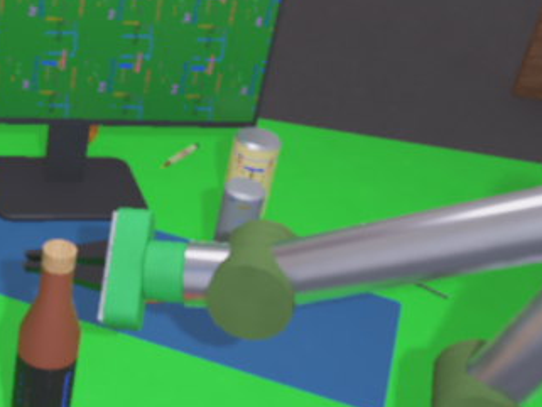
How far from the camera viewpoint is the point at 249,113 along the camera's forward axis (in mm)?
1462

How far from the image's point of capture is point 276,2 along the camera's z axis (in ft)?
4.533

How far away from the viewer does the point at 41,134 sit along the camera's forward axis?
155.7cm

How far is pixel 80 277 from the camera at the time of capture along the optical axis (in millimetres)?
999

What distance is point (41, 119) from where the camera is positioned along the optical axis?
4.425ft

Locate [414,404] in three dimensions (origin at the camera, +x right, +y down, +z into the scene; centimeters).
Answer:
(16.3, 23.2, 118.3)

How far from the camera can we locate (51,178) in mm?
1414

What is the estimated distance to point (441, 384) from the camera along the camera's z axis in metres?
0.990

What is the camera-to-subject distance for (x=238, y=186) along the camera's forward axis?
126.2 cm

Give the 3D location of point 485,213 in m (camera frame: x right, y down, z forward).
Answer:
(0.184, 0.009, 0.906)
